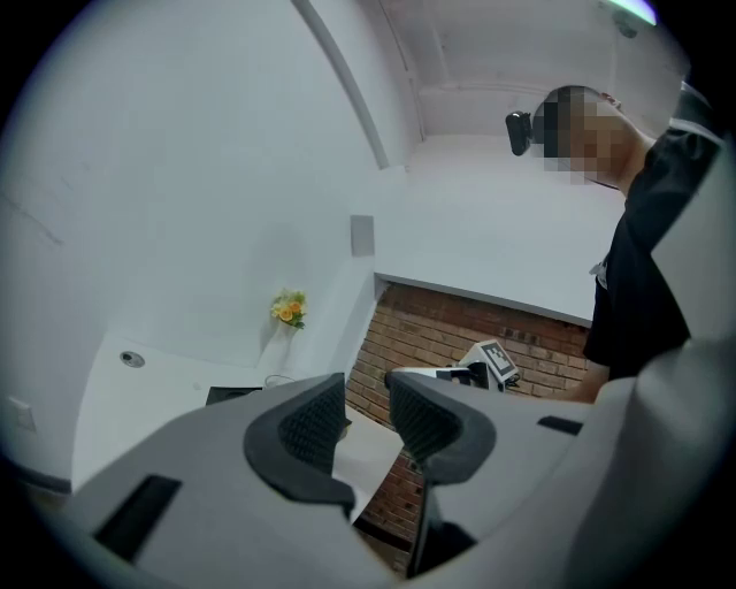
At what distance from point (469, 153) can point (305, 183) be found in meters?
1.353

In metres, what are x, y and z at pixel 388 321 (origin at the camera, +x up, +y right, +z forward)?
(-0.156, 0.110, 0.949)

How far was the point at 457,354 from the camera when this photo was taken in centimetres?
75.1

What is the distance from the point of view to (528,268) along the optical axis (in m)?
0.632

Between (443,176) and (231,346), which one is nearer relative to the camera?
(231,346)

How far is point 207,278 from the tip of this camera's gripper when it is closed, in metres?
0.568

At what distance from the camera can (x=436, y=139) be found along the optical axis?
4.217 feet

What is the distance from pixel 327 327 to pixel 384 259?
18.59 inches

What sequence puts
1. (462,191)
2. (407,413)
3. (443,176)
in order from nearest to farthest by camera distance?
(407,413)
(462,191)
(443,176)

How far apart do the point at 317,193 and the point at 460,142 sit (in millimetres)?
1484

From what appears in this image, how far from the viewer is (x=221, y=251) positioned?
42.0 centimetres

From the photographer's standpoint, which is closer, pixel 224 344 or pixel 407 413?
pixel 407 413

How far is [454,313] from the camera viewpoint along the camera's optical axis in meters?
0.830

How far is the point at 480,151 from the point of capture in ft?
3.388

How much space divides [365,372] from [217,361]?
26.54 inches

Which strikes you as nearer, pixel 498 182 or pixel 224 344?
pixel 224 344

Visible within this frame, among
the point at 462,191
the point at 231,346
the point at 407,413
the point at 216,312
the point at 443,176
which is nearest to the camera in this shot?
the point at 407,413

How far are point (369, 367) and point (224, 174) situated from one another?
0.999 m

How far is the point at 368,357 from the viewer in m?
0.906

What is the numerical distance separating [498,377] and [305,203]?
2.570ft

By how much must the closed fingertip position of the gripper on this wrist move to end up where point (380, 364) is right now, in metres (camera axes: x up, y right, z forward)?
(-0.316, 0.054, 0.758)

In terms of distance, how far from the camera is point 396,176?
3.049 ft

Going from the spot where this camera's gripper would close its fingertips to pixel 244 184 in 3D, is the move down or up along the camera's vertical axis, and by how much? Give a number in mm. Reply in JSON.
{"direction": "up", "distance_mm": 391}

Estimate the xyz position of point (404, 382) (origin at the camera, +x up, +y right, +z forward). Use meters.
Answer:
(-0.054, 0.022, 0.097)

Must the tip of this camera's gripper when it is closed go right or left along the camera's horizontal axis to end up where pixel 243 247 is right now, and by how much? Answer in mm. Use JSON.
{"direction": "left", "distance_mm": 408}

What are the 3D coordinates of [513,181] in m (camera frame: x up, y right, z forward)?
(0.738, 0.952, 0.822)

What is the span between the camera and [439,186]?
1.014 m
